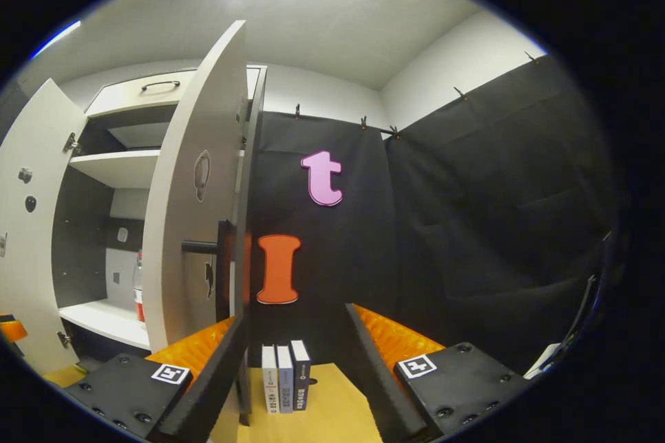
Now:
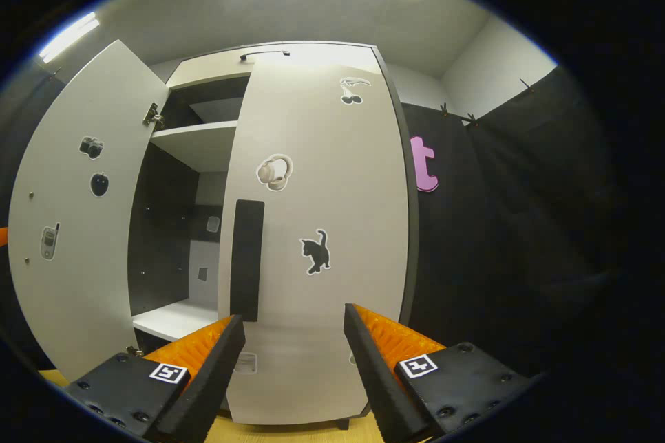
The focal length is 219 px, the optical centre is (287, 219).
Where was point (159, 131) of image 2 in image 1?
[77, 157]
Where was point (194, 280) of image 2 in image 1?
[110, 282]
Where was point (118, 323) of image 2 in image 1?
[48, 313]
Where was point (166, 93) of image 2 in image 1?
[84, 121]
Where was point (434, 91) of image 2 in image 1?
[369, 103]
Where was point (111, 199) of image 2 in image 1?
[38, 214]
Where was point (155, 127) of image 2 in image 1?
[73, 153]
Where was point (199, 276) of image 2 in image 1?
[113, 279]
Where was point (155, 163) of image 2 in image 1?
[72, 183]
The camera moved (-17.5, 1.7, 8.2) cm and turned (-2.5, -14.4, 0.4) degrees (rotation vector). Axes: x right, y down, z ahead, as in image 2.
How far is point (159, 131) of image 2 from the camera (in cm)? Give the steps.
Same point in image 1: (77, 157)
Lens distortion: too large to triangulate
Estimated depth: about 38.2 cm
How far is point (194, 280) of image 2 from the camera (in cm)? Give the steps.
Same point in image 1: (110, 282)
Lens distortion: too large to triangulate
Estimated depth: about 60.0 cm
